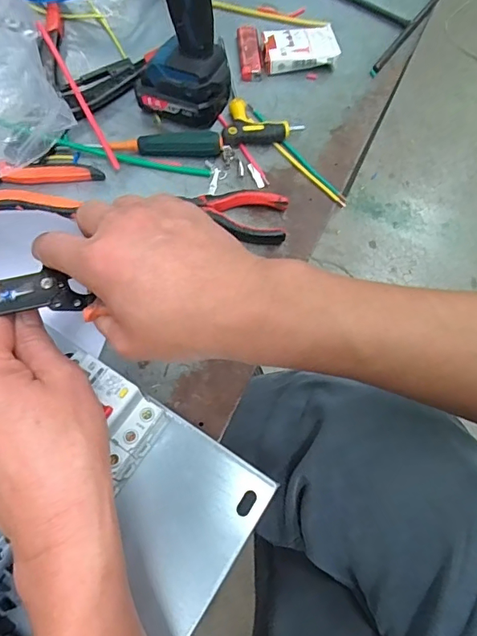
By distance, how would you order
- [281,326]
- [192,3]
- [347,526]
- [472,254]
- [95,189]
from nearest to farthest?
[281,326]
[347,526]
[192,3]
[95,189]
[472,254]

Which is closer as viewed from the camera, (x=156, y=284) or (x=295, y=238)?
(x=156, y=284)

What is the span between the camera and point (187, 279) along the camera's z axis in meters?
0.239

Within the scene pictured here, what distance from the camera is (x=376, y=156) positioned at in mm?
1301

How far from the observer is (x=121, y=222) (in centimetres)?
24.6

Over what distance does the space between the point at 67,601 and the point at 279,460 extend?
20.5 cm

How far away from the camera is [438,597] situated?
1.015 ft

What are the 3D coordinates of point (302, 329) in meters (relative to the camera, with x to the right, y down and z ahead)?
(0.033, 0.006, 0.234)

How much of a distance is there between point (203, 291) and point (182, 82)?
1.038ft

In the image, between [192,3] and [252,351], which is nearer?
[252,351]

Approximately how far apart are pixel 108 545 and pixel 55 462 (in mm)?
49

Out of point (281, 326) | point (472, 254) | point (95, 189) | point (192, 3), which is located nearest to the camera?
point (281, 326)

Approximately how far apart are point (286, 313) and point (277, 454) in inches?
7.55

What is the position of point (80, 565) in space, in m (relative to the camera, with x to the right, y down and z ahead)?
(-0.075, 0.117, 0.215)

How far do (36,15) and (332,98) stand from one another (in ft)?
1.197

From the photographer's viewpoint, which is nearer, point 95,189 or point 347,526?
point 347,526

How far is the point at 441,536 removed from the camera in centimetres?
30.4

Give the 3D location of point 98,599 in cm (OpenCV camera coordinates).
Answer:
(-6.6, 13.2, 21.3)

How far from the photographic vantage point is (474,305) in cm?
24.0

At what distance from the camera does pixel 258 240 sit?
438mm

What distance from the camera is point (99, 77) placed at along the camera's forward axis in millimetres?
510

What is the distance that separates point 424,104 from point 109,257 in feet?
4.423

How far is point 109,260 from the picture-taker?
0.782 feet
